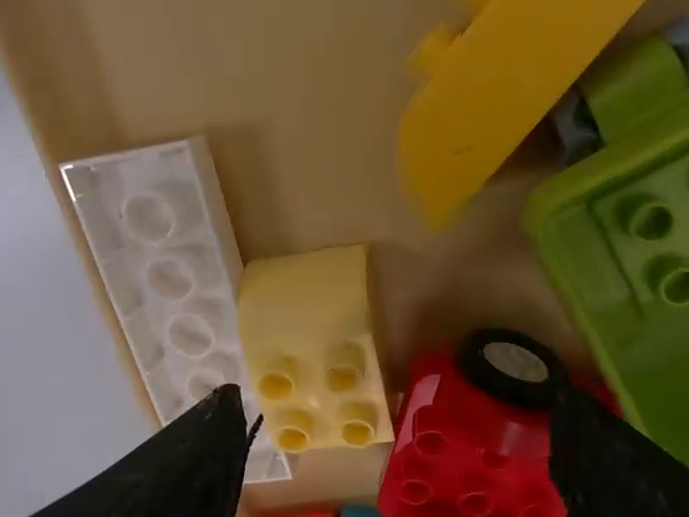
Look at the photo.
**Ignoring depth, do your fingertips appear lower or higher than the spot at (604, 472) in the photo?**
higher

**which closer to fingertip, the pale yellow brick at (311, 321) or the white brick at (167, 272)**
the pale yellow brick

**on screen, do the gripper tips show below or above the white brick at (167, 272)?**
below

